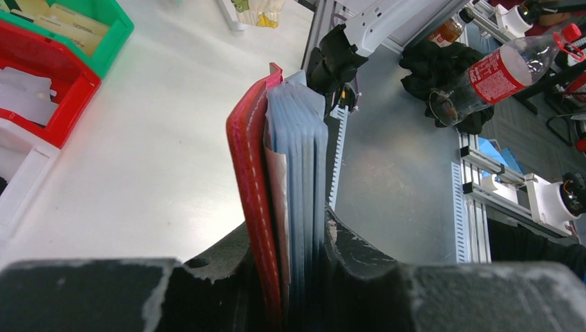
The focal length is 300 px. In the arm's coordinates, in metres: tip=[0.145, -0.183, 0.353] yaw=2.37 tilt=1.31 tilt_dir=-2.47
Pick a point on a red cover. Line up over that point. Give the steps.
Red cover: pixel (244, 124)
Spot straight below the gripper: (201, 263)
Gap right in the picture ≈ -0.045 m, after correcting for the viewing angle (in raw pixels, the point is right of the landing spot)
Gap up in the picture ≈ -0.007 m, after correcting for the viewing angle (in raw pixels, the point is above the landing spot)
Picture right, in the arm's axes = (cos(yaw), sin(yaw)) = (cos(2.37), sin(2.37)) = (-0.717, 0.697)
Picture up, in the arm's axes = (-sin(yaw), cos(yaw)) = (-0.697, -0.717)
Move = gap right × picture right + gap up × picture up = -0.045 × (-0.717, 0.697) + (-0.007) × (-0.697, -0.717) = (0.037, -0.026) m
Target = tip + move = (0.145, -0.183) + (0.037, -0.026) = (0.182, -0.209) m
Length of the move = √(0.037² + (-0.026)²) = 0.045 m
Lined up before the move (within 0.02 m)? 0.045 ≥ 0.02, so no
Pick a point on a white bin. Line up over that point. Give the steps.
White bin: pixel (29, 155)
Spot straight below the gripper: (201, 263)
Gap right in the picture ≈ -0.220 m
Gap up in the picture ≈ 0.113 m
Picture right, in the arm's axes = (cos(yaw), sin(yaw)) = (cos(2.37), sin(2.37)) = (-0.717, 0.697)
Picture up, in the arm's axes = (-sin(yaw), cos(yaw)) = (-0.697, -0.717)
Move = gap right × picture right + gap up × picture up = -0.220 × (-0.717, 0.697) + 0.113 × (-0.697, -0.717) = (0.079, -0.234) m
Target = tip + move = (0.145, -0.183) + (0.079, -0.234) = (0.224, -0.417) m
Length of the move = √(0.079² + (-0.234)²) = 0.247 m
Lined up before the move (within 0.02 m)? 0.247 ≥ 0.02, so no
